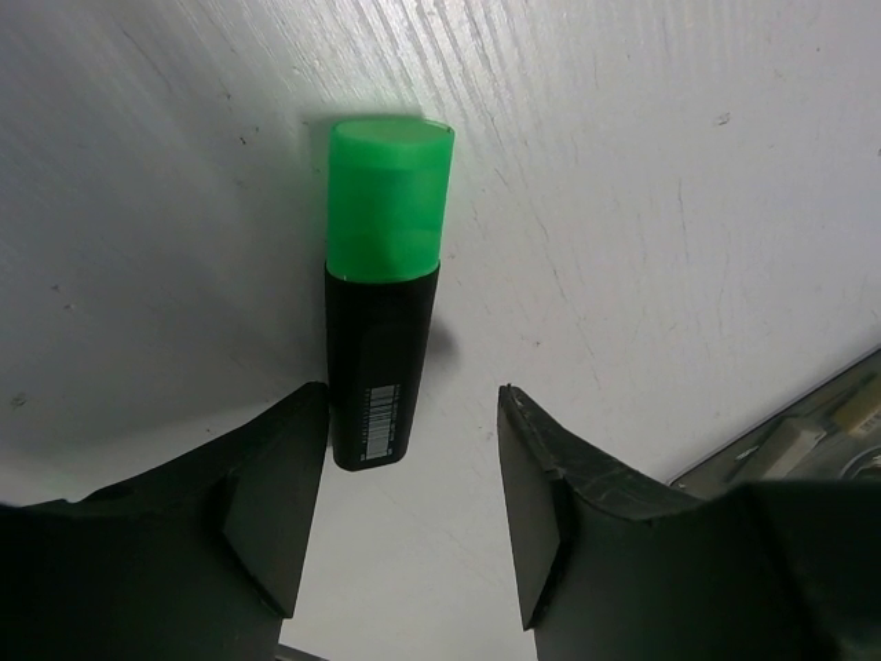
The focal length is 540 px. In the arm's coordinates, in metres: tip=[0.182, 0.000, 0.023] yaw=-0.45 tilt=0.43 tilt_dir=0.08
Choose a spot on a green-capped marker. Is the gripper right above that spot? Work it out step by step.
Green-capped marker: at (390, 161)
Going straight down, the gripper lands at: (410, 396)
Gap right in the picture ≈ -0.004 m
Gap up in the picture ≈ 0.067 m
Picture right, in the arm's axes = (cos(yaw), sin(yaw)) = (cos(-0.45), sin(-0.45)) = (0.900, -0.435)
Picture up, in the arm's axes = (-sin(yaw), cos(yaw)) = (0.435, 0.900)
Move = gap right × picture right + gap up × picture up = -0.004 × (0.900, -0.435) + 0.067 × (0.435, 0.900) = (0.026, 0.062) m
Goal = tip + move = (0.182, 0.000) + (0.026, 0.062) = (0.208, 0.062) m
Length of the move = √(0.026² + 0.062²) = 0.067 m
Lined up (within 0.02 m)? 0.067 ≥ 0.02, so no
